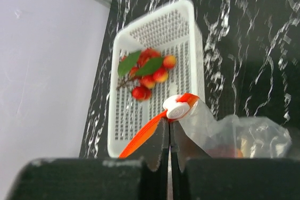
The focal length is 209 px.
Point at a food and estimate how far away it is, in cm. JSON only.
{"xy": [144, 72], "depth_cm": 49.0}
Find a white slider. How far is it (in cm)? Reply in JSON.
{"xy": [178, 108], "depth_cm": 13.6}
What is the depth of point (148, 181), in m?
0.045
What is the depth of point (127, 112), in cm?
56.6
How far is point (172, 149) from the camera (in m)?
0.090
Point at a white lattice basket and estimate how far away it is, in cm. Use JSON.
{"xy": [159, 34], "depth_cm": 55.6}
